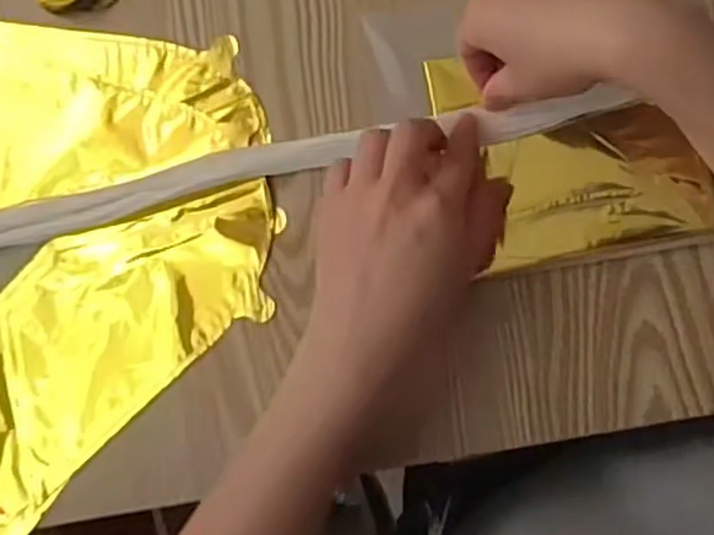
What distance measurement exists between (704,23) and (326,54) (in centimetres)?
22.1

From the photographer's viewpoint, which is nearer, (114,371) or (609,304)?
(609,304)

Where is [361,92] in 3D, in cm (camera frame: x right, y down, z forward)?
(0.4, -10.2, 43.4)

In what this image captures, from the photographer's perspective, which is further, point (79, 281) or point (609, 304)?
point (79, 281)

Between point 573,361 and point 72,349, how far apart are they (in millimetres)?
286

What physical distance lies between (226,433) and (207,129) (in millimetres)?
172

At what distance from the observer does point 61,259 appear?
48.0 cm

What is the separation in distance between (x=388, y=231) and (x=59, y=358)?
0.762 ft

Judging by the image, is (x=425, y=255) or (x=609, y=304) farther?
(x=609, y=304)

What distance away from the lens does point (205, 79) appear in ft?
1.504

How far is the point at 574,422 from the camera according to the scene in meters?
0.399

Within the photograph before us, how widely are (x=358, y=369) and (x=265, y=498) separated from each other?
71mm

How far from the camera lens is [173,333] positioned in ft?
1.524

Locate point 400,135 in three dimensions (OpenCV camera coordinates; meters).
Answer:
(0.022, -0.065, 0.365)

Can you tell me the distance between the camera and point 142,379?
0.467m

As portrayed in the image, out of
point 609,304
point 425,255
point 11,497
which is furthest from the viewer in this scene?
point 11,497

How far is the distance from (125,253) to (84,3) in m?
0.155

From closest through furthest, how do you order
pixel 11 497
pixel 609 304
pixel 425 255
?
pixel 425 255 < pixel 609 304 < pixel 11 497

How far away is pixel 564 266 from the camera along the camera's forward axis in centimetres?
39.9

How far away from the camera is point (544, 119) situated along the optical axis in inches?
15.44

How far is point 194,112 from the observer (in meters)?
0.457

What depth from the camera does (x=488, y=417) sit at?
1.348 feet

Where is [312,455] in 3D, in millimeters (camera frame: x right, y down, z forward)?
(-17, 85, 373)
